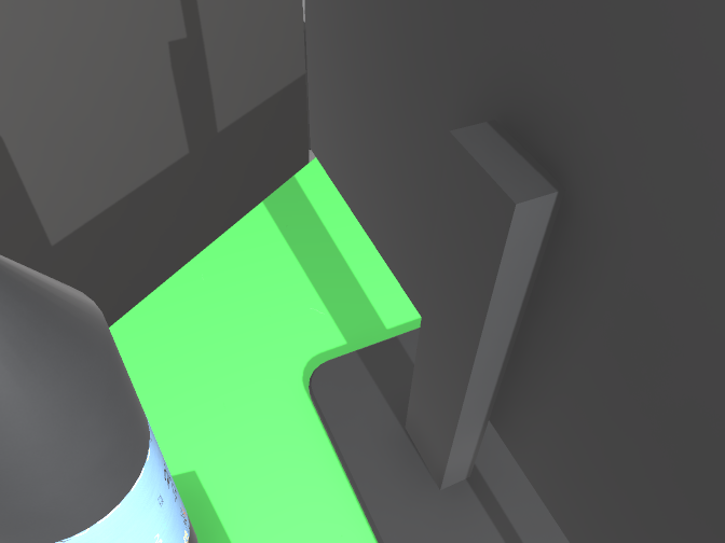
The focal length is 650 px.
Q: Report the depth value at the spot at (x=501, y=542). (in cm)
A: about 43.5 cm
Q: The spot at (x=412, y=360) nearer to the lens than the spot at (x=35, y=528)? Return a boolean.
A: false
Q: what's the gap in depth from the spot at (x=637, y=338) to the spot at (x=420, y=258)
(in cm)
A: about 18.1 cm
Q: How far does the spot at (x=399, y=344) lie from the point of view of this shot, in cm?
A: about 54.6 cm
Q: Tell me the distance from the viewpoint to the spot at (x=461, y=523). (in cm)
A: about 44.3 cm
Q: Straight-line distance, the spot at (x=461, y=523) to the spot at (x=501, y=542), in cm?
A: about 2.9 cm
